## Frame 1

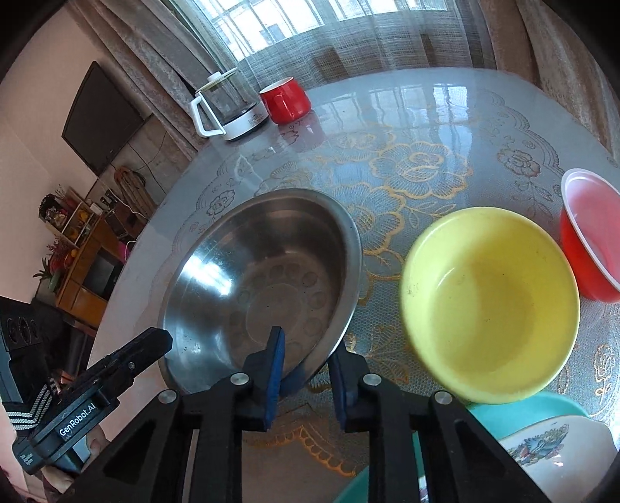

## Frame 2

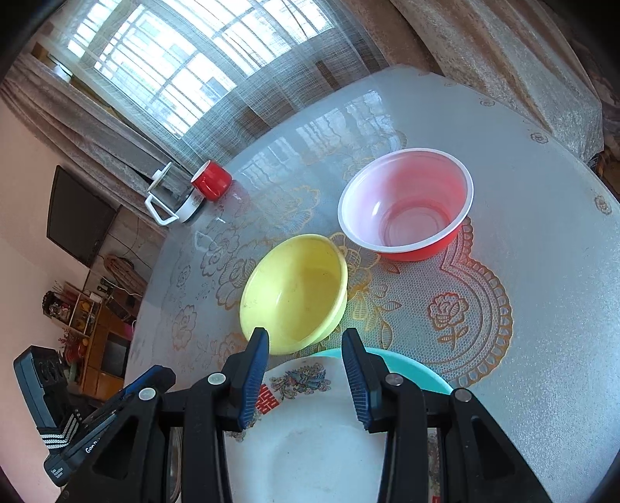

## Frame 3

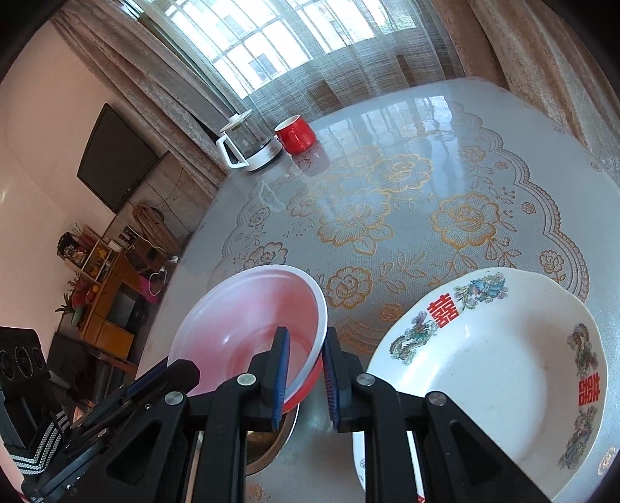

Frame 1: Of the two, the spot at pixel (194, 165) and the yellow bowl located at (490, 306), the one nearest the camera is the yellow bowl located at (490, 306).
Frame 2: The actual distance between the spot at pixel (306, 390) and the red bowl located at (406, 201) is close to 196 mm.
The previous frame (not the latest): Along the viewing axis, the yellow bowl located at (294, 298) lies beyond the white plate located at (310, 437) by 109 mm.
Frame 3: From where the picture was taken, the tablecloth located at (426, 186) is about 290 mm away.
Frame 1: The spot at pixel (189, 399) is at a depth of 70 mm.
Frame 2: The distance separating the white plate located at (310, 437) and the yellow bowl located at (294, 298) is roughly 144 mm.
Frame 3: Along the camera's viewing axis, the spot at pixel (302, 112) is 902 mm out.
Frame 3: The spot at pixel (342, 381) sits 77 mm from the camera.
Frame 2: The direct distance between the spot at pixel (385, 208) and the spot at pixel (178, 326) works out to 391 mm.
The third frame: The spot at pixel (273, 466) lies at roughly 183 mm from the camera.
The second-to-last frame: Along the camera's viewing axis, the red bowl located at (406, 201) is 218 mm out.
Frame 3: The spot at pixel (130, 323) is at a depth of 2417 mm.
